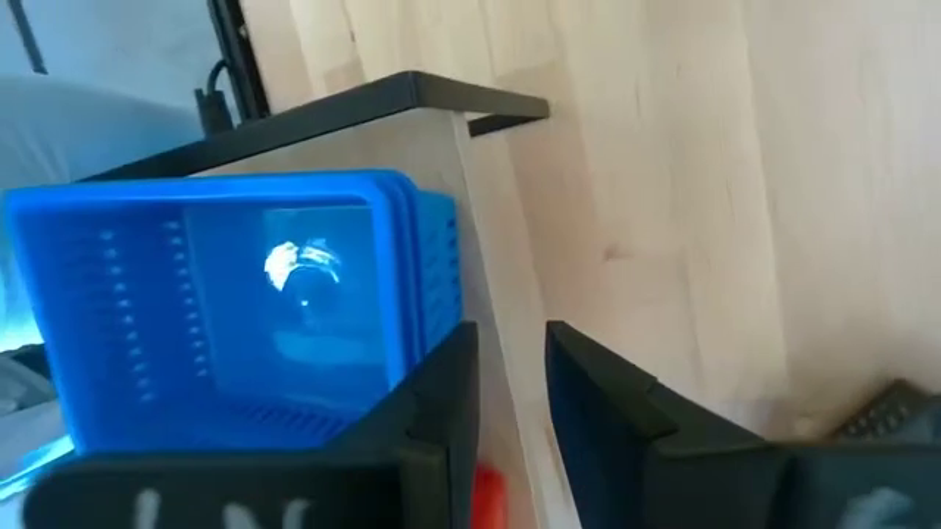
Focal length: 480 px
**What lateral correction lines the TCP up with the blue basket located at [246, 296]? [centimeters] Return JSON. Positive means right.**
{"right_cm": -11.0}

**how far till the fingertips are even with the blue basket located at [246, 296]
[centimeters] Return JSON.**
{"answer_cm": 9.8}

